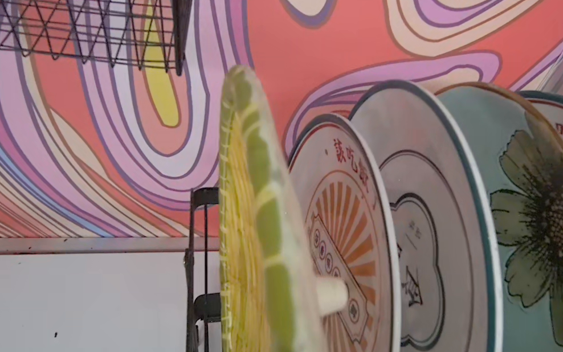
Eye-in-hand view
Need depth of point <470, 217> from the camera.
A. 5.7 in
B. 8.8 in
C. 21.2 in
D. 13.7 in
A
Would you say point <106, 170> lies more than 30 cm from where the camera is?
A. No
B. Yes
B
